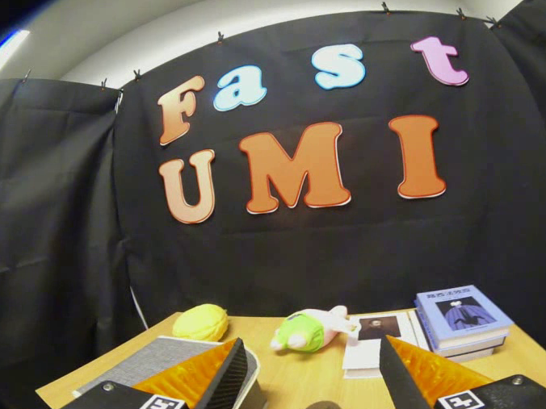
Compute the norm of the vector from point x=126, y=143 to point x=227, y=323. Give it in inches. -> About 41.7 inches.
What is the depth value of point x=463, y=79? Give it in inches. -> Around 26.0 inches.
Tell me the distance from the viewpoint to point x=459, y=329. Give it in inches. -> Point x=459, y=329 sits about 12.9 inches away.
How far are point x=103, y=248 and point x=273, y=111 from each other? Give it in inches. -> Straight line: 38.2 inches.
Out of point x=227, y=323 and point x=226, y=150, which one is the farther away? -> I'd go with point x=226, y=150.
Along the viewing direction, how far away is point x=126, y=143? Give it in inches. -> 45.1 inches, roughly.
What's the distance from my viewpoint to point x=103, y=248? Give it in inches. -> It's about 39.9 inches away.
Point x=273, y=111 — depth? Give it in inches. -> Close to 34.8 inches.
